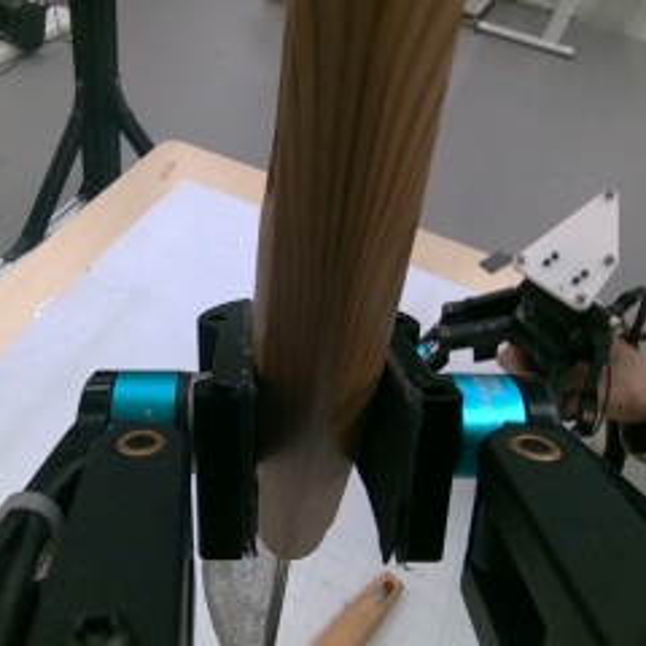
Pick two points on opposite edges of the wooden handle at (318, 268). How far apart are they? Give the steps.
True size ≈ 1.9 cm
Edges: (259, 257), (401, 285)
Apparent size = √((401 − 259)² + (285 − 257)²) = 145 px
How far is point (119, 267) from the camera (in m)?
0.592
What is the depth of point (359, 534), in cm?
43.5
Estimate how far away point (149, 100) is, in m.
2.086
